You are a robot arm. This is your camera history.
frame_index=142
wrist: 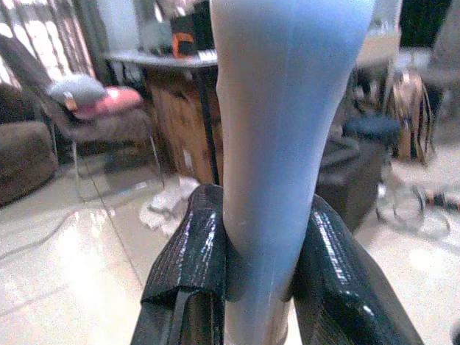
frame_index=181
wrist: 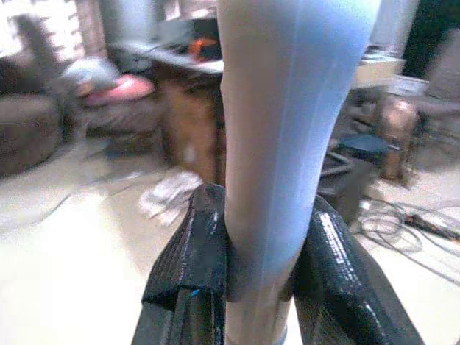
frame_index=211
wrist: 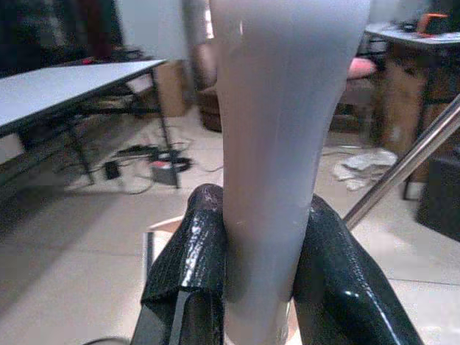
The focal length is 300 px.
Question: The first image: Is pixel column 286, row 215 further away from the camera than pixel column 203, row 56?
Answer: no

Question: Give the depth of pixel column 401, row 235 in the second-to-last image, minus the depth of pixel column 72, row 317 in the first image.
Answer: 357 millimetres

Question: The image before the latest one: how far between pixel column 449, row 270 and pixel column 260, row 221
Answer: 1373 millimetres

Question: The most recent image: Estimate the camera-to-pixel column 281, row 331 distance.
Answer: 94 millimetres

